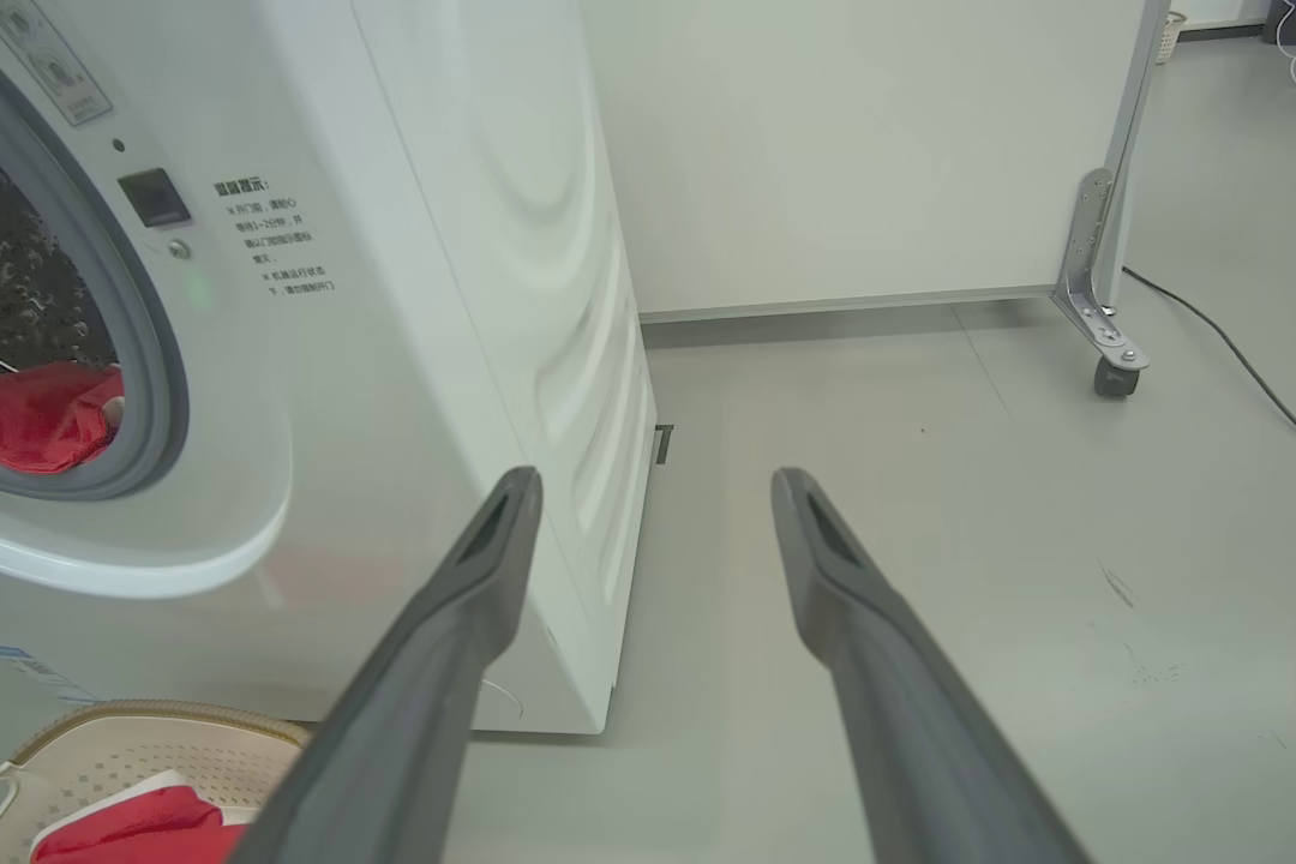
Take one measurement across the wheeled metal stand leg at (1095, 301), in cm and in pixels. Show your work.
Physical size: about 23.6 cm
Endpoints: (1077, 202), (1113, 396)
Apparent size = sqrt((1113 - 1077)^2 + (396 - 202)^2) = 197 px
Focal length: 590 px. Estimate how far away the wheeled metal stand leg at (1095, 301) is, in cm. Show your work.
Depth = focal length * physical size / apparent size = 590 * 23.6 / 197 = 70.7 cm
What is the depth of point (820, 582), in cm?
8.0
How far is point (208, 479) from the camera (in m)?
0.322
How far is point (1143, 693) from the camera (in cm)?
42.7
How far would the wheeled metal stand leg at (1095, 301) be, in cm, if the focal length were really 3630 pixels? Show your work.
Depth = focal length * physical size / apparent size = 3630 * 23.6 / 197 = 434.9 cm
